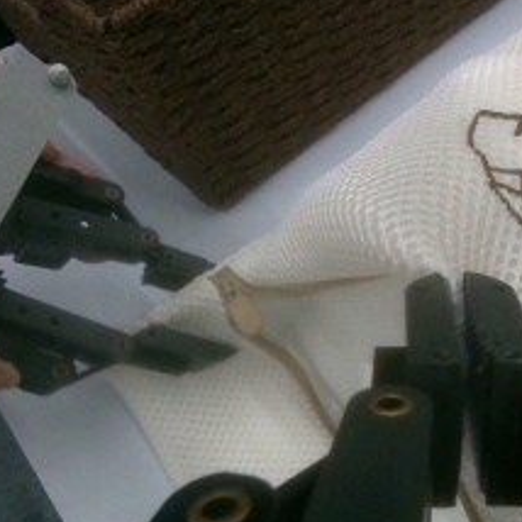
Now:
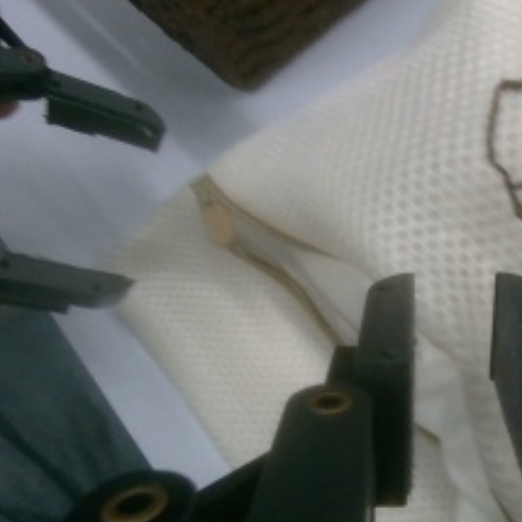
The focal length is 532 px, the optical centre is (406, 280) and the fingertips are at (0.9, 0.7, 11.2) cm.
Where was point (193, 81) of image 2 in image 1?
[171, 200]
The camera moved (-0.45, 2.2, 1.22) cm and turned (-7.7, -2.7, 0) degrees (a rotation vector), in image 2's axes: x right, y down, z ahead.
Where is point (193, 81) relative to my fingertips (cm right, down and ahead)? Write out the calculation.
In image 1: (171, 200)
Lens distortion: small
Without the rotation = (171, 200) rotated by (7.7, 2.7, 0) degrees = (194, 127)
Shift in y = 127 − 81 = 46 px
Pixels from centre = 127 − 280 = -153 px
Depth = (focal length × move down − pixels from centre × move ahead) ÷ shift = (532 × 2.2 − (-153) × 1.22) ÷ 46 = (1170.4 − (-186.66)) ÷ 46 = 1357.06 ÷ 46 = 29.5 cm
Right of the camera = (x − centre x) × depth ÷ focal length = (193 − 406) × 29.5 ÷ 532 = -11.8 cm
Down from the camera = (y − centre y) × depth ÷ focal length = (81 − 280) × 29.5 ÷ 532 = -11.0 cm
From the fingertips = (right, down, depth) − fingertips = (-11.8, -11.0, 29.5) − (0.9, 0.7, 11.2) = (-12.7, -11.7, 18.3) cm
Between the fingers? no
